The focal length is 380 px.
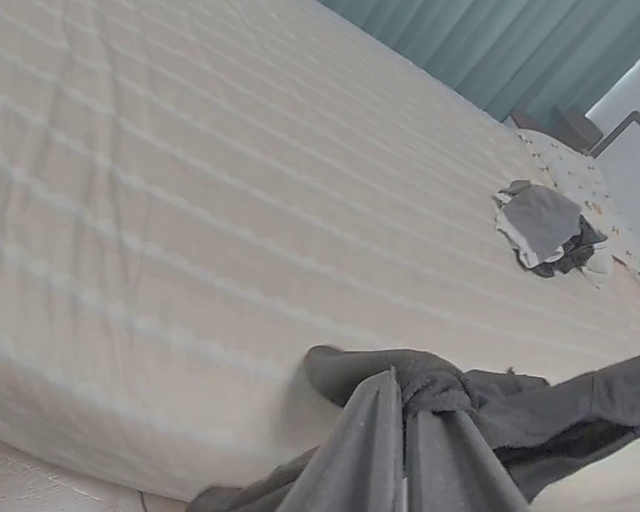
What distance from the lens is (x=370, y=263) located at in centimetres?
54.5

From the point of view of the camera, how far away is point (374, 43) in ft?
4.163

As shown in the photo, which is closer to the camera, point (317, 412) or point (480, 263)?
point (317, 412)

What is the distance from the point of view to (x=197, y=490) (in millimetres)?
362

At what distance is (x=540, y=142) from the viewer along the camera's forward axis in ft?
4.563

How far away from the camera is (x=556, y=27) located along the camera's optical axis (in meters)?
1.401

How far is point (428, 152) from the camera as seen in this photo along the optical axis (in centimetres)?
88.6

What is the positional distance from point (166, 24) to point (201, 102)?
0.810 ft

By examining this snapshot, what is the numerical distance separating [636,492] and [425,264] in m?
0.617

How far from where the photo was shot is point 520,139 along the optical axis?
145.2cm

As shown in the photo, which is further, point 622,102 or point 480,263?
point 622,102

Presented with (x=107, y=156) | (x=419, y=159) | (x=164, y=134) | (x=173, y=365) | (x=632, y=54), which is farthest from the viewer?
(x=632, y=54)

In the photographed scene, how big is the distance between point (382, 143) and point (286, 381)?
56.7 centimetres

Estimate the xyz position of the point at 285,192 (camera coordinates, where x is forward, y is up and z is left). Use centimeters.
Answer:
(54.8, 8.9, 5.0)

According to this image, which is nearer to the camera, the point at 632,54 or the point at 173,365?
the point at 173,365

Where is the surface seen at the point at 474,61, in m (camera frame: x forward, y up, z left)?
(1.618, 0.948, -0.738)

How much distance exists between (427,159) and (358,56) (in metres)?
0.470

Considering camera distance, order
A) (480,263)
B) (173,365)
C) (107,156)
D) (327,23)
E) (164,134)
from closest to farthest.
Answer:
1. (173,365)
2. (107,156)
3. (164,134)
4. (480,263)
5. (327,23)

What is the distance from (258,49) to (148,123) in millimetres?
399

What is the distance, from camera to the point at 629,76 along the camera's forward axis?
4.691 ft

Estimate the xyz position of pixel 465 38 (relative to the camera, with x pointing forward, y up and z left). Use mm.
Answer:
(1546, 1025, -669)

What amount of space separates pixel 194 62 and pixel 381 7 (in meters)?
1.295

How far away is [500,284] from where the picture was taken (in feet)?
2.225
